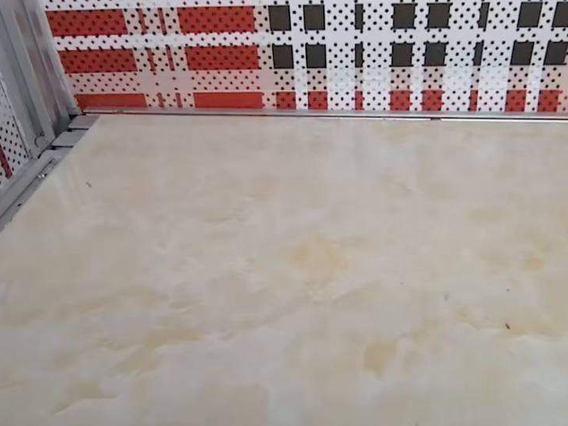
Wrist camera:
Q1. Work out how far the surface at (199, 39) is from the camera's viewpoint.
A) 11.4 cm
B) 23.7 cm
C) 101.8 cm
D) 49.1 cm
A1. D

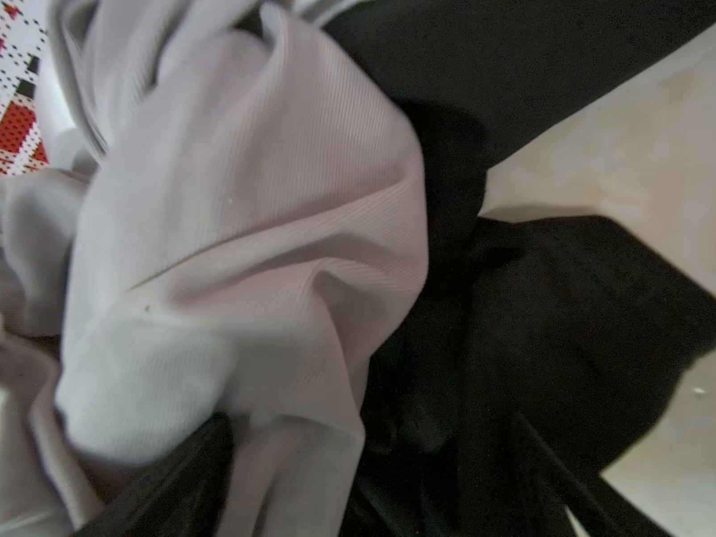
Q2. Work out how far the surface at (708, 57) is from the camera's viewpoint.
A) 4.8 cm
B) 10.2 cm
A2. B

